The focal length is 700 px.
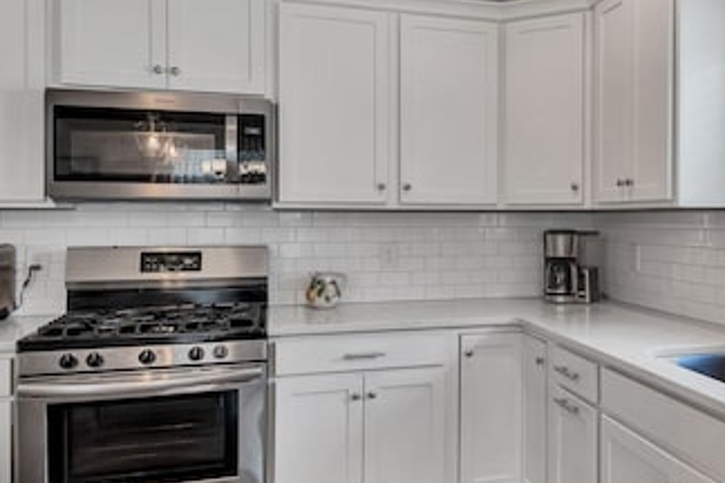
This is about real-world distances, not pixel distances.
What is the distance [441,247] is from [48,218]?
175 cm

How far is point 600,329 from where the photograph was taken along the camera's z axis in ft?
8.28

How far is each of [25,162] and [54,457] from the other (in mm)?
1153

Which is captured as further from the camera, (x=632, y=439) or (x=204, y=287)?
(x=204, y=287)

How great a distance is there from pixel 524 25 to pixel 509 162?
2.10 feet

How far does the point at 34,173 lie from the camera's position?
309 cm

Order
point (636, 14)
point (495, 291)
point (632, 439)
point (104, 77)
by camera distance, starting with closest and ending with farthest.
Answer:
1. point (632, 439)
2. point (636, 14)
3. point (104, 77)
4. point (495, 291)

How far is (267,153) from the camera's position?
10.1 ft

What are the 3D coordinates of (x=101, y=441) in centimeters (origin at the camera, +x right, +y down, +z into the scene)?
(-92, 72, 281)

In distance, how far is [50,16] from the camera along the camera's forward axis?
121 inches

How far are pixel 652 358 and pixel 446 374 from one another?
1.10 meters

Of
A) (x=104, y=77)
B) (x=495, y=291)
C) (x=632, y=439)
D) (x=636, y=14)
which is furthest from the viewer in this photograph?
(x=495, y=291)

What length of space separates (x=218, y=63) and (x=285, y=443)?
1.59 metres

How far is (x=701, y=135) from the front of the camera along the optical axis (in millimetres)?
2273

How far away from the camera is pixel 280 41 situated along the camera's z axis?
3128 millimetres

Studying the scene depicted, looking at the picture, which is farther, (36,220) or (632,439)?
(36,220)

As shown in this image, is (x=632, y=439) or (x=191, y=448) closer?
(x=632, y=439)

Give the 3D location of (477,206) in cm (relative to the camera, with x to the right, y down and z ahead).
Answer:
(55, -17, 328)

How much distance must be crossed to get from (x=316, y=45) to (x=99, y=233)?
1261mm

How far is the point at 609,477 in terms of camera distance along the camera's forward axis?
2.15 m

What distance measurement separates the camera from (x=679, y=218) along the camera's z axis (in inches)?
109

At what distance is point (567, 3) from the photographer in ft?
9.87

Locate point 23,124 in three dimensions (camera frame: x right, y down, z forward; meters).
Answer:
(-1.30, -0.47, 3.08)
